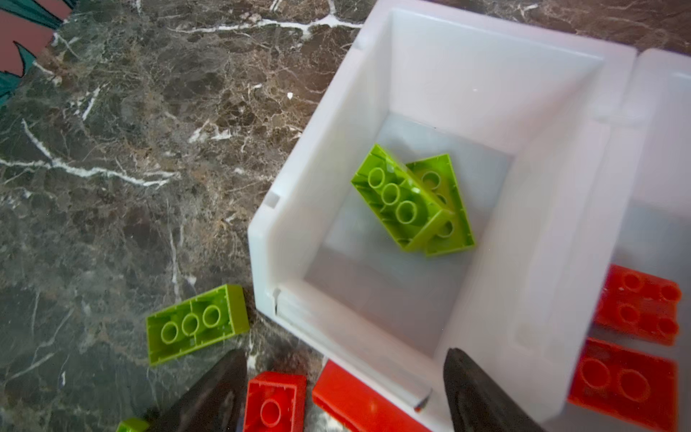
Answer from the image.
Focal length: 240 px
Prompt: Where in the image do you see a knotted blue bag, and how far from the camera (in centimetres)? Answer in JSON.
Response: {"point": null, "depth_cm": null}

